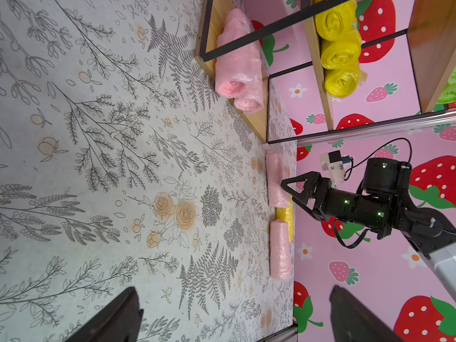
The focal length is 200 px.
If you had to nudge the pale pink roll at (280, 259) into the gripper's reach, which direction, left or right, in the camera frame would you nudge it?
Options: left | right
left
Reading the photo as a north-up map, which of the yellow roll at (335, 21) or the pale pink roll at (280, 259) would you reach first when walking in from its northern edge?
Options: the pale pink roll | the yellow roll
the yellow roll
Fill the blank with left or right so the sentence is correct for the camera view: 'The gripper is not to the ___ of the yellow roll at (335, 21).'
Options: left | right
right
